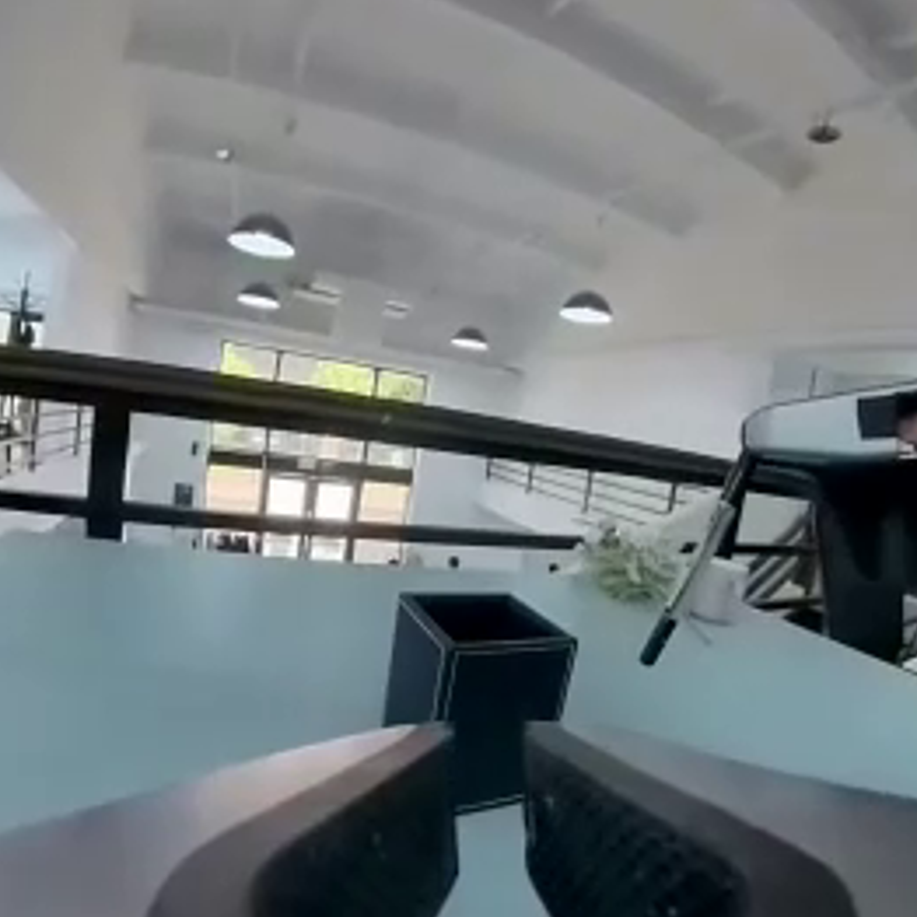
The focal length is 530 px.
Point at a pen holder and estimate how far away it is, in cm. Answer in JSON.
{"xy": [481, 666], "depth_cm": 28.7}
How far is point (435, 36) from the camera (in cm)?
333.3
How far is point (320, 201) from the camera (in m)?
5.419
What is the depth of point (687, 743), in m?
0.432
